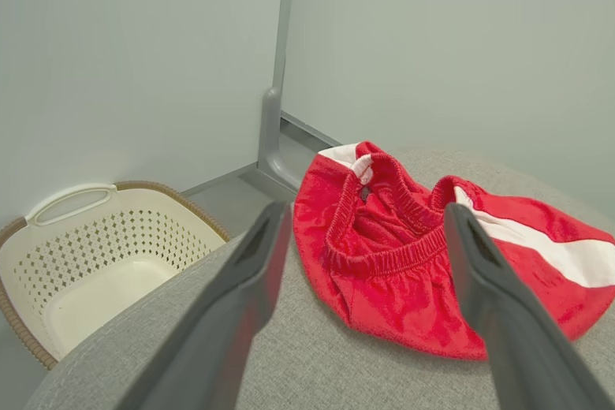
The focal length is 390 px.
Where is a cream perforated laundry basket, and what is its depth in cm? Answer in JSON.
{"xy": [108, 239], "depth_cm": 59.7}
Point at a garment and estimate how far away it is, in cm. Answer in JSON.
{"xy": [367, 215], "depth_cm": 29.6}
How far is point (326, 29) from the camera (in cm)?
85.7
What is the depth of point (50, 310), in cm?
54.7
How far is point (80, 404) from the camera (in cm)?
19.5
